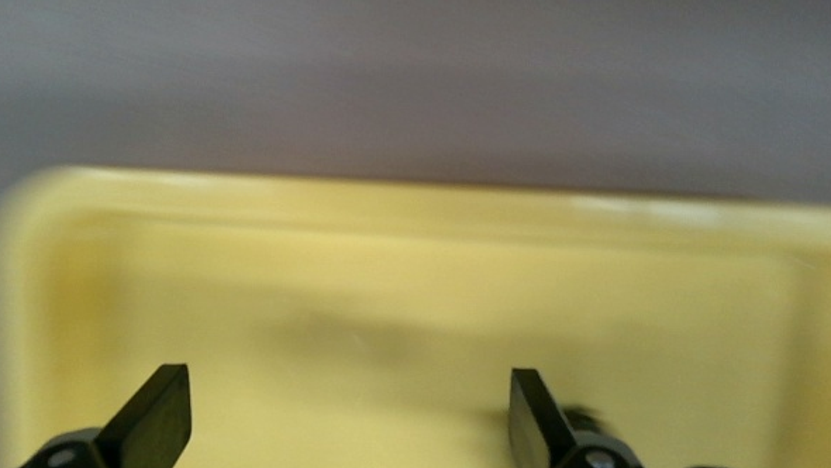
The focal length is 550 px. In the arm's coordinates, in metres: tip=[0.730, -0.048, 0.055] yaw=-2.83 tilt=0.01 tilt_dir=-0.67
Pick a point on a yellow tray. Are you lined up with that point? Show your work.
Yellow tray: pixel (351, 320)
Where the gripper would land: (363, 314)
Error right in the image ≈ -0.005 m
Error up in the image ≈ -0.003 m
Image right, in the arm's axes = (cos(yaw), sin(yaw)) = (cos(-2.83), sin(-2.83)) = (-0.952, -0.307)
Image up, in the arm's axes = (-sin(yaw), cos(yaw)) = (0.307, -0.952)
Move = error right * image right + error up * image up = -0.005 * (-0.952, -0.307) + (-0.003) * (0.307, -0.952) = (0.004, 0.004) m
Target = tip + move = (0.730, -0.048) + (0.004, 0.004) = (0.734, -0.044) m
Distance to move = sqrt(0.004^2 + 0.004^2) = 0.006 m
Lined up (within 0.02 m)? 0.006 < 0.02, so yes
